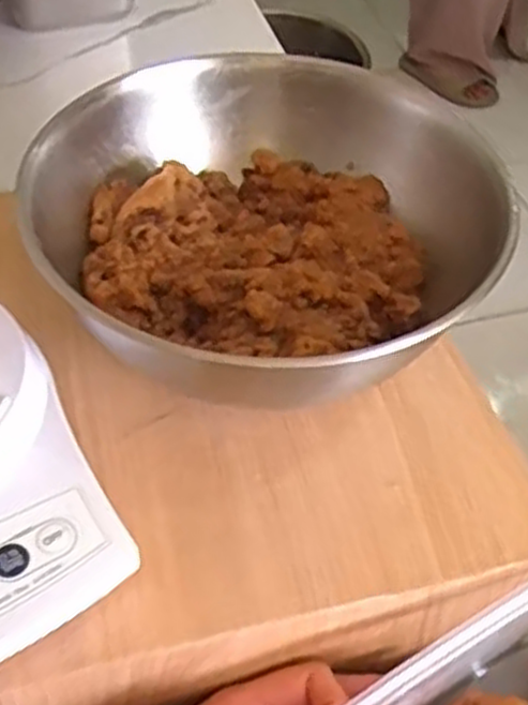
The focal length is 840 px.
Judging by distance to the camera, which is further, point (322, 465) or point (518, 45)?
point (518, 45)

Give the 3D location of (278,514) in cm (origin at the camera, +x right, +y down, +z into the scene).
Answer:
(0.7, 7.2, 37.0)

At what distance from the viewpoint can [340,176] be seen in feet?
1.533

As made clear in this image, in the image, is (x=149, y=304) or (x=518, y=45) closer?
(x=149, y=304)

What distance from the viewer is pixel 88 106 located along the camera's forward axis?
0.413m

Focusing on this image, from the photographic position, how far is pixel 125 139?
0.438 m

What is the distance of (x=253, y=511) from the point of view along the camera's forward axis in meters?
0.368

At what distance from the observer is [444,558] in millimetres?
357

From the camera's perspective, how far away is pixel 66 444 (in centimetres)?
35.6

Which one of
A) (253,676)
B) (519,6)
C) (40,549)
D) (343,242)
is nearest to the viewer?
(40,549)

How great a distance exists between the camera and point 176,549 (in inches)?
13.91

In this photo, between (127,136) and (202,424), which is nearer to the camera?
(202,424)

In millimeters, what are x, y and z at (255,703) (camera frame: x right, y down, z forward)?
(-4, 150, 358)

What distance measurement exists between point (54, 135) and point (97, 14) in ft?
0.847

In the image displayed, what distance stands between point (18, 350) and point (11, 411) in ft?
0.104

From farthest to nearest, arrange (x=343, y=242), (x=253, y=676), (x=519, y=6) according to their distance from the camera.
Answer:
(x=519, y=6)
(x=343, y=242)
(x=253, y=676)

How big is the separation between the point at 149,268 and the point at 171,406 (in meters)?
0.067

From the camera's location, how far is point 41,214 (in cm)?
39.4

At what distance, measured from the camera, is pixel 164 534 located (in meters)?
0.361

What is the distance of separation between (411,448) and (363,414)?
2.7cm

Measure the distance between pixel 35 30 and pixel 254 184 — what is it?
0.826 ft

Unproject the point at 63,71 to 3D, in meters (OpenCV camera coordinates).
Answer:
(-0.147, -0.206, 0.611)

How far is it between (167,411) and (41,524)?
0.089m
